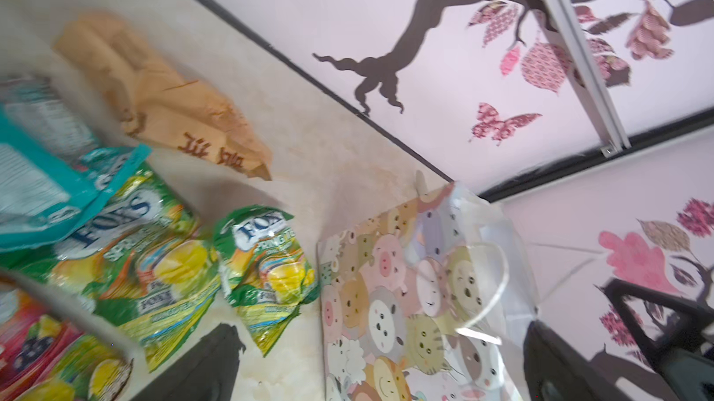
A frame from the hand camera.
> Suppose the left side of the image were blacked out. Would the teal packet seen at <31, 206> be hidden?
[a] yes
[b] no
[a]
> If I poke the right side of the tan packet seen at <175, 113>, as seen in the image, does it move closer to the teal packet seen at <31, 206>?
[a] yes
[b] no
[a]
